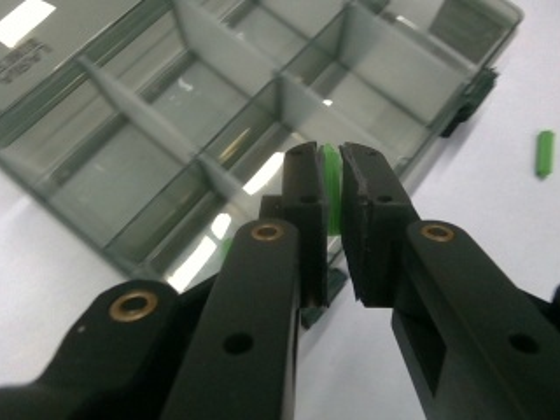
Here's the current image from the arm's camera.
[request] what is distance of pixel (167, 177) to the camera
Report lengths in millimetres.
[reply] 185 mm.
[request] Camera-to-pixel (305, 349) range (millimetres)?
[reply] 164 mm.
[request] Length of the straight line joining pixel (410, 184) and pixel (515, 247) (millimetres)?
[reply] 60 mm.
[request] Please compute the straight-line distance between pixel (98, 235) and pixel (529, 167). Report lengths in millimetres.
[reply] 215 mm.
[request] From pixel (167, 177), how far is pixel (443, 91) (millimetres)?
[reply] 134 mm.
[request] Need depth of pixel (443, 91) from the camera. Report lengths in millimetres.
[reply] 166 mm.
